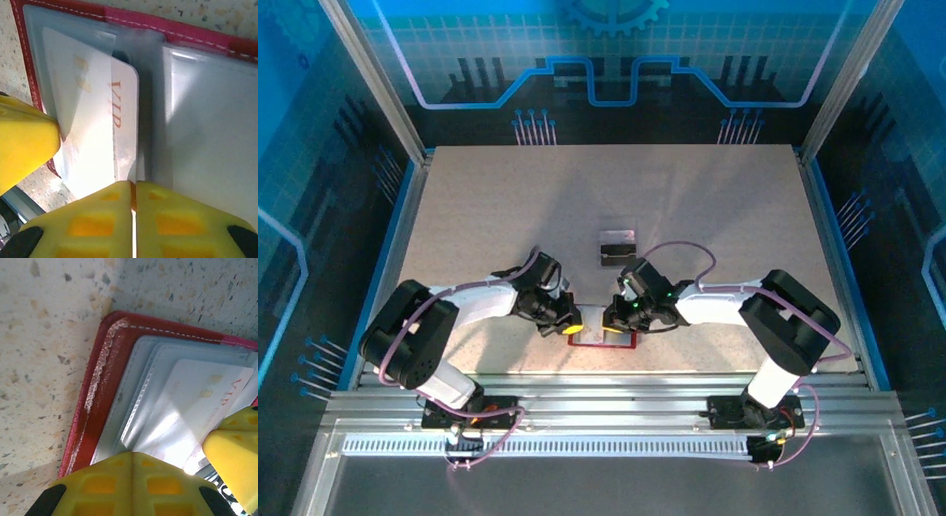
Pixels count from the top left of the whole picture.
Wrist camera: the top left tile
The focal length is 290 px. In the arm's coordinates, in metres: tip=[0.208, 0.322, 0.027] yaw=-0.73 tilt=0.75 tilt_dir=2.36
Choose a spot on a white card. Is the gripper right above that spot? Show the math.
White card: pixel (89, 110)
Going straight down, the gripper lands at: (159, 175)
Offset right in the image ≈ -0.035 m
Offset up in the image ≈ 0.015 m
Image right, in the arm's axes = (cos(yaw), sin(yaw)) = (cos(-0.73), sin(-0.73)) = (0.745, -0.667)
Image up, in the arm's axes = (-sin(yaw), cos(yaw)) = (0.667, 0.745)
Move = offset right * image right + offset up * image up = -0.035 * (0.745, -0.667) + 0.015 * (0.667, 0.745) = (-0.016, 0.035) m
Target = tip + move = (0.208, 0.322) + (-0.016, 0.035) = (0.192, 0.357) m
Distance to move = sqrt((-0.016)^2 + 0.035^2) = 0.038 m
Lined up (within 0.02 m)? 0.038 >= 0.02, so no
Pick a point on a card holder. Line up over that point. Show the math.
Card holder: pixel (201, 35)
Going straight down, the gripper lands at: (159, 175)
Offset right in the image ≈ 0.011 m
Offset up in the image ≈ 0.052 m
Image right, in the arm's axes = (cos(yaw), sin(yaw)) = (cos(-0.73), sin(-0.73)) = (0.745, -0.667)
Image up, in the arm's axes = (-sin(yaw), cos(yaw)) = (0.667, 0.745)
Move = offset right * image right + offset up * image up = 0.011 * (0.745, -0.667) + 0.052 * (0.667, 0.745) = (0.043, 0.031) m
Target = tip + move = (0.208, 0.322) + (0.043, 0.031) = (0.251, 0.353) m
Distance to move = sqrt(0.043^2 + 0.031^2) = 0.053 m
Lined up to begin with (within 0.02 m)? 0.053 >= 0.02, so no
